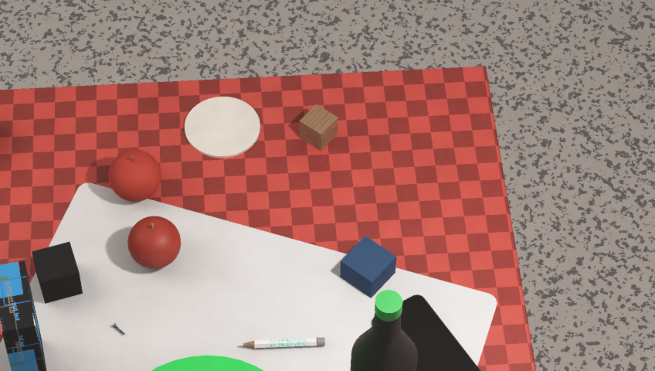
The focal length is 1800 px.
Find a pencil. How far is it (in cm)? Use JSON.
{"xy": [286, 342], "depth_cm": 226.7}
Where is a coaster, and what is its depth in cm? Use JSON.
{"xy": [222, 127], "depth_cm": 247.5}
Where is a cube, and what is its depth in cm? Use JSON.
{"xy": [57, 272], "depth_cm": 227.7}
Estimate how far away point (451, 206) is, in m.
2.408
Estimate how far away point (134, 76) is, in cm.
373.2
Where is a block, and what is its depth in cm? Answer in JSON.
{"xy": [368, 267], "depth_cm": 230.3}
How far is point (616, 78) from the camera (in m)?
3.751
